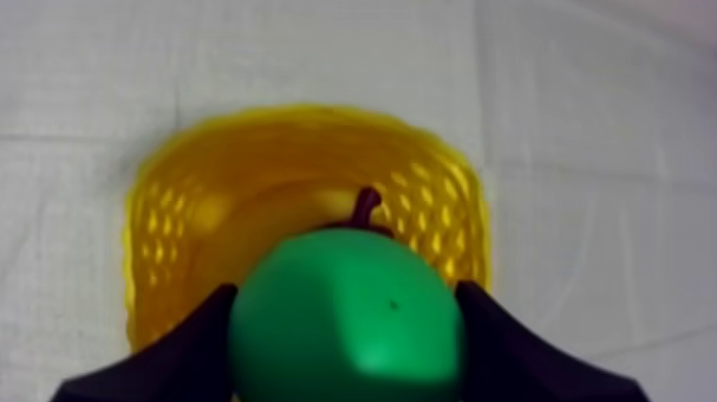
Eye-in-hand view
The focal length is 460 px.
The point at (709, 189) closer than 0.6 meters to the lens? yes
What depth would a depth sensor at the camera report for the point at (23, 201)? The point at (23, 201) sits about 0.26 meters away.
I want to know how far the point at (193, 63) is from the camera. 0.30 meters or so.
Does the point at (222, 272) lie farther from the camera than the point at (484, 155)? no
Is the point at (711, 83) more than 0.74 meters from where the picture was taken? no
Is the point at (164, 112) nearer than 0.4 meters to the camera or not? yes
